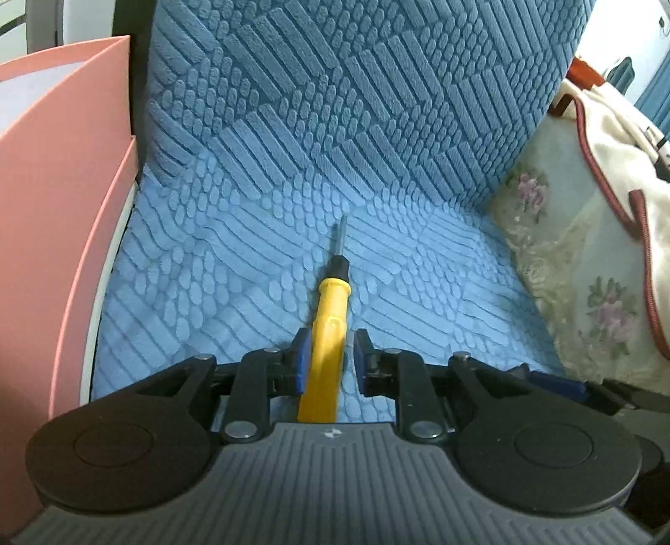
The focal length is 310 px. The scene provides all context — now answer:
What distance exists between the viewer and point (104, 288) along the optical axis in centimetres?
16.2

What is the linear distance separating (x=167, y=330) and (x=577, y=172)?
0.379m

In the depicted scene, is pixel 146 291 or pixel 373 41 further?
pixel 373 41

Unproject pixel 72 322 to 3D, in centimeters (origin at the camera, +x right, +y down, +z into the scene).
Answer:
(-13.5, 3.1, 11.9)

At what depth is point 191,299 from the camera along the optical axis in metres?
0.180

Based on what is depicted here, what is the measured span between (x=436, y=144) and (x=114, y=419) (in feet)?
0.998

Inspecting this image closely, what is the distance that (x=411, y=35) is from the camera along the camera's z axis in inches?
7.60

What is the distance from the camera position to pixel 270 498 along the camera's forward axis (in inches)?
1.63

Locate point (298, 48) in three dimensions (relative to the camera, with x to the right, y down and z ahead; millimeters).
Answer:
(-25, -159, 192)

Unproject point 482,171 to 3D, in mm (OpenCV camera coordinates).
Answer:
(162, -100, 303)

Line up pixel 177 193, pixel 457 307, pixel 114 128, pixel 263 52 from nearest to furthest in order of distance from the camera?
pixel 114 128 < pixel 263 52 < pixel 177 193 < pixel 457 307

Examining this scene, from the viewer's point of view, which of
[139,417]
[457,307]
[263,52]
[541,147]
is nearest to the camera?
[139,417]

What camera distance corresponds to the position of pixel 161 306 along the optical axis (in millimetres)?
171

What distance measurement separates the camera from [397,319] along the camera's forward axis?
0.219 m

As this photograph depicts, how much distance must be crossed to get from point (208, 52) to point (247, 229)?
140 mm

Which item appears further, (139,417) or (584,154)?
(584,154)

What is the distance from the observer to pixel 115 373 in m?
0.136

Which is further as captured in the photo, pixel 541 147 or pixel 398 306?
pixel 541 147

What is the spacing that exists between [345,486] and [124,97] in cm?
25.3

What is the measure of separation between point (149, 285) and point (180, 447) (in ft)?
0.505

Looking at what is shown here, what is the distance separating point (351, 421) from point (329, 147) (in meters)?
0.211

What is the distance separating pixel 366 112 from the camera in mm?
240

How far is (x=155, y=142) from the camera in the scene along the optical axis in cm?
20.4
